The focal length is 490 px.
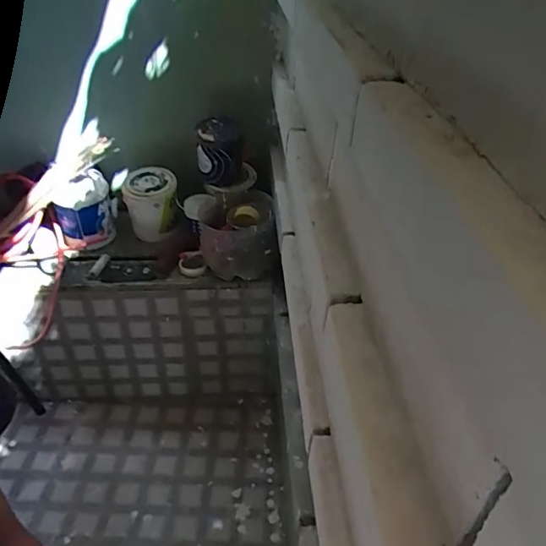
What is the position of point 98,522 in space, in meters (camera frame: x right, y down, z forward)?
(-0.527, 0.753, 1.484)

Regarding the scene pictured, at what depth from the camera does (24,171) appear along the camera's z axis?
5.179 feet

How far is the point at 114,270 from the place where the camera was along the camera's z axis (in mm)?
1516

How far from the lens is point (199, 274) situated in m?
1.532

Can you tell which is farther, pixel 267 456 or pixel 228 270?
pixel 267 456

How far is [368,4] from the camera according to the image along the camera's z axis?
0.534 meters

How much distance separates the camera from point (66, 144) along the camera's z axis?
156.6cm

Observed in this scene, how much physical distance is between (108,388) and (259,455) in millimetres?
580

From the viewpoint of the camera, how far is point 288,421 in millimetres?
1214

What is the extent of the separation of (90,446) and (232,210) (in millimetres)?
929

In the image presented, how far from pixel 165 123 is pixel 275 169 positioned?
1.241ft

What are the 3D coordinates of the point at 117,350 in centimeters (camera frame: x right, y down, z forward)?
(-51.3, 25.5, 161.9)

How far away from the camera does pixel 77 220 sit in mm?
1545

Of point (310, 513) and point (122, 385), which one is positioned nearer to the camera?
point (310, 513)

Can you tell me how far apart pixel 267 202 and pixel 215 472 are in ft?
2.966

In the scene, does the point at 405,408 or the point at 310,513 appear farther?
the point at 310,513

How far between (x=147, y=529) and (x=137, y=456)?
24.5 centimetres

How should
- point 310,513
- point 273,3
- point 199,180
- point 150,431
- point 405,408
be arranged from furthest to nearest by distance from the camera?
point 150,431 > point 199,180 > point 273,3 > point 310,513 > point 405,408

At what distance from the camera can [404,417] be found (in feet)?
1.554

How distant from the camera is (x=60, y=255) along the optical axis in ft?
5.034

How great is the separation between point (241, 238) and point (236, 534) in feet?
2.926

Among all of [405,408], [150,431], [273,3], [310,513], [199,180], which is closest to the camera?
[405,408]

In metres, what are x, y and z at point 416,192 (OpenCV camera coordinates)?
(0.124, -0.070, 0.425)
